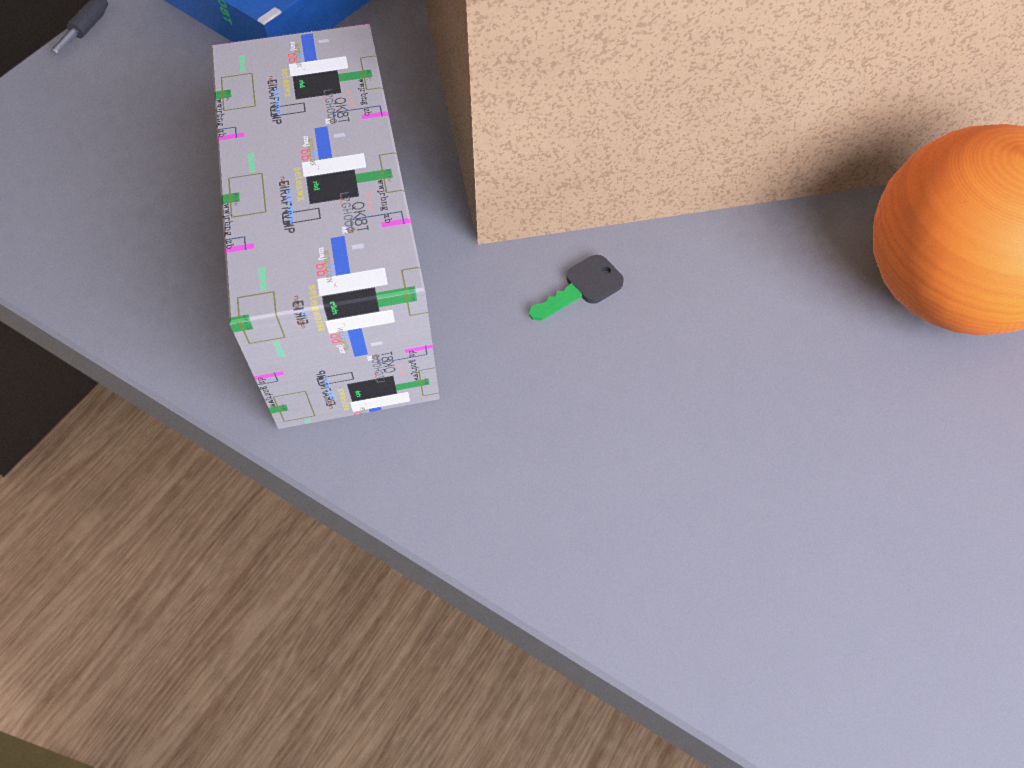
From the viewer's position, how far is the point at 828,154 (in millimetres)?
386

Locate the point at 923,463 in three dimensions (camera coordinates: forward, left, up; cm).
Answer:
(33.8, -15.5, -3.0)

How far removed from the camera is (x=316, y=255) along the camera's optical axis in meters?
0.298

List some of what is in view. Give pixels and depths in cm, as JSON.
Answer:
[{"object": "plug", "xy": [81, 23], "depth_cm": 45.7}]

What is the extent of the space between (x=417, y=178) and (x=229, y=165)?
111mm

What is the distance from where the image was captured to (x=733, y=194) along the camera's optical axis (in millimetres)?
397

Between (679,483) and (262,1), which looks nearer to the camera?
(679,483)

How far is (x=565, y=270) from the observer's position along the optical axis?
385mm

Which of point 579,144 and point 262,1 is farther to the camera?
point 262,1

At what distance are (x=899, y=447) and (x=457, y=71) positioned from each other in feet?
0.739

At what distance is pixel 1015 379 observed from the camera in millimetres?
357

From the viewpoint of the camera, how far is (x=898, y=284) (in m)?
0.346

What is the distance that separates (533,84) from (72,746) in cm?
86.0

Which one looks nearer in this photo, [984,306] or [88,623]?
[984,306]

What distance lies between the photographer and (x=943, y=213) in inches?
12.64

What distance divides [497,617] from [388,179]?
0.158 metres

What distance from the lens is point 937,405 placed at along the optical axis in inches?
13.83

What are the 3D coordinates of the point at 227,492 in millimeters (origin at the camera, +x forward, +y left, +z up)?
(1035, 327, -125)
